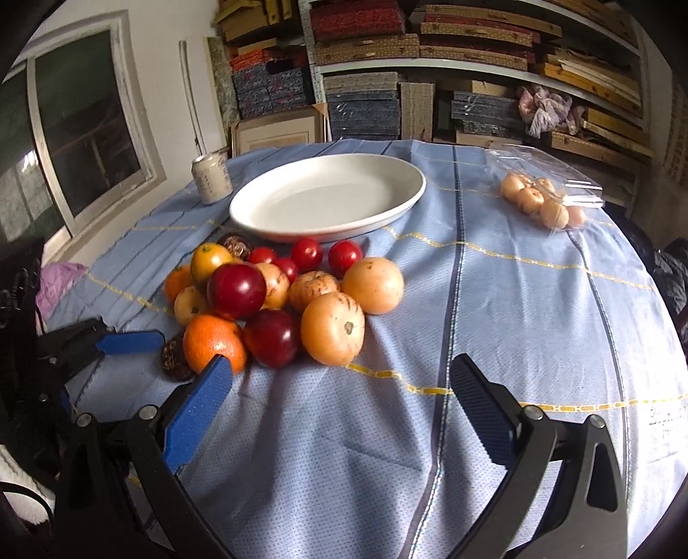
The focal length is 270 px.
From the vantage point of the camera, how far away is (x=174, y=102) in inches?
39.93

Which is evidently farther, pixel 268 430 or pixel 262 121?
pixel 262 121

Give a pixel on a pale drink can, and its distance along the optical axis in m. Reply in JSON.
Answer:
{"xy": [212, 179], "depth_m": 0.408}

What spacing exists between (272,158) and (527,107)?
46.63 inches

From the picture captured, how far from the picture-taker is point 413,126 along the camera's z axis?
3.833 ft

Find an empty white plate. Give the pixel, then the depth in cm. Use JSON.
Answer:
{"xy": [327, 198], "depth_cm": 35.8}

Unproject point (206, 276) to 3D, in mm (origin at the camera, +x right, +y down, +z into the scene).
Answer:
(-98, -4, 176)

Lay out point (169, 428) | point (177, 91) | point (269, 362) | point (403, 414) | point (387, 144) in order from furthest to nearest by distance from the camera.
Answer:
point (177, 91) → point (387, 144) → point (269, 362) → point (403, 414) → point (169, 428)

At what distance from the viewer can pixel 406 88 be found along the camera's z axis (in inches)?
40.85

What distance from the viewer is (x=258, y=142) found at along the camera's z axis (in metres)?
1.389

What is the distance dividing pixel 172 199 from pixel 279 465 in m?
0.637

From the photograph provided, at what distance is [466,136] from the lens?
105.1 centimetres

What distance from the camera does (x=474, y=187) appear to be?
14.18 inches

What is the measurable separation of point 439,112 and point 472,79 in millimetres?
283

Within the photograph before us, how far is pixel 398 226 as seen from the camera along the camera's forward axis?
279mm

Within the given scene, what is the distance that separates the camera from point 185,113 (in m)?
1.111

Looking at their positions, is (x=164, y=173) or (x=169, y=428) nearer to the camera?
(x=169, y=428)

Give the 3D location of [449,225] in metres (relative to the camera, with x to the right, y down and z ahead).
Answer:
(0.128, -0.066, 0.284)

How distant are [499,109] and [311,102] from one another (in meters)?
1.028
